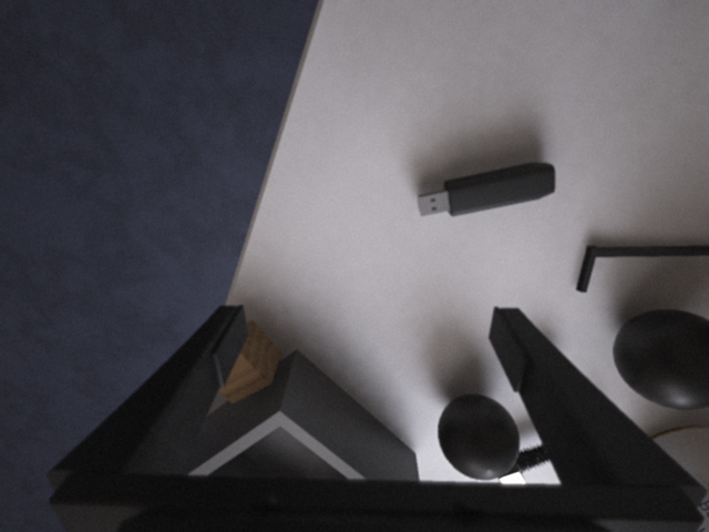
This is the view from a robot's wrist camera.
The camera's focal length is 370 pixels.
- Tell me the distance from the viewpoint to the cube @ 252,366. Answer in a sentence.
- It's 16.7 centimeters away.
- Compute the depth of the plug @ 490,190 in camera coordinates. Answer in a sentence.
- The depth is 14.3 centimeters.
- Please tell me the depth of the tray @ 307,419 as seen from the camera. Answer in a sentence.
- The tray @ 307,419 sits about 16.5 centimeters away.
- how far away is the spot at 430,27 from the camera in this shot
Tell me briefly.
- Close to 13.1 centimeters.
